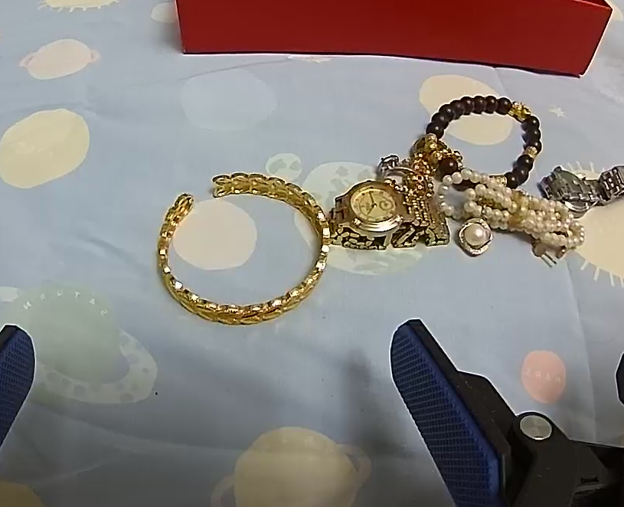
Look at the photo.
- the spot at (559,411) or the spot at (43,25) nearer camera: spot at (559,411)
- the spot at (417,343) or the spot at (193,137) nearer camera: spot at (417,343)
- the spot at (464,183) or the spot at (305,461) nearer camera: spot at (305,461)
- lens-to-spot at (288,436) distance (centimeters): 13.2
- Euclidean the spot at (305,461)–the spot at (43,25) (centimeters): 26.6
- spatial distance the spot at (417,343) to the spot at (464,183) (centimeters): 9.9
